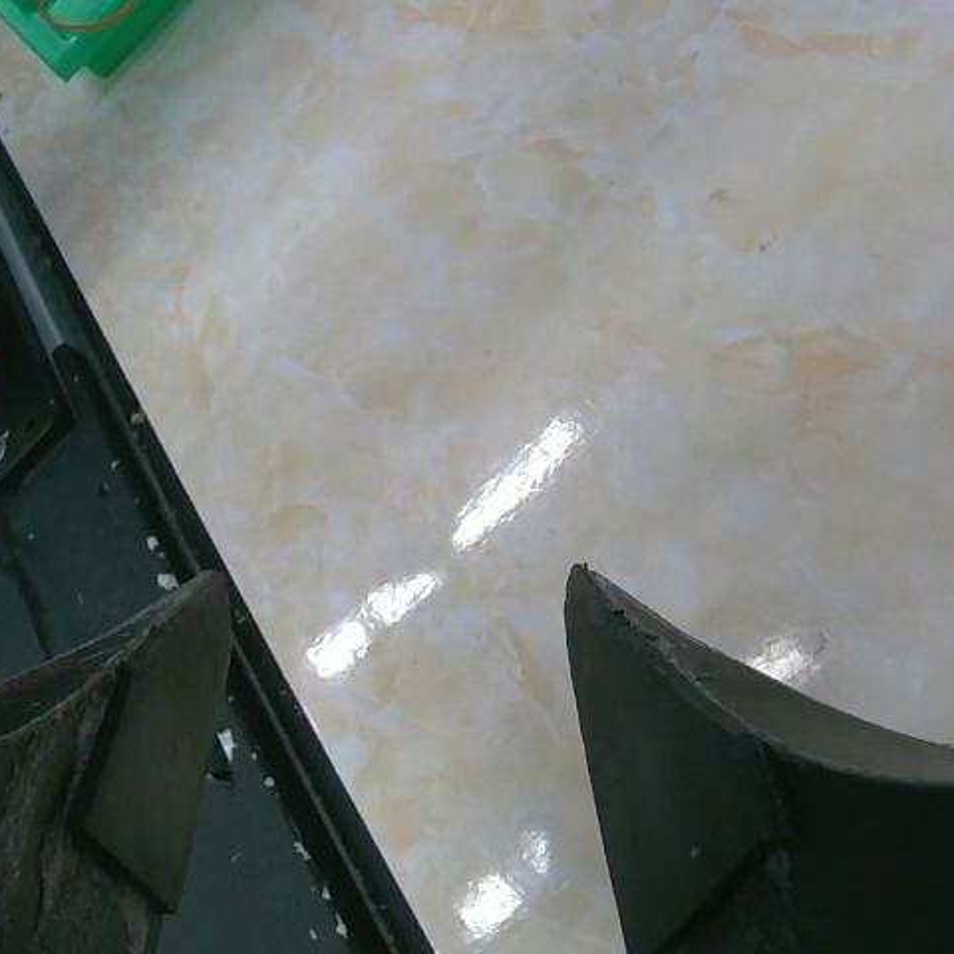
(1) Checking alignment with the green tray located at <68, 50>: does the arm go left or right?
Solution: left
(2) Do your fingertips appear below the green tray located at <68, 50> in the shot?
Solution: yes
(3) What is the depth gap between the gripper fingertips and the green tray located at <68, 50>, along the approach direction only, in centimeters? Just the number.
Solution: 32.0
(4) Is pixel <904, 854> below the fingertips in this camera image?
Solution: yes
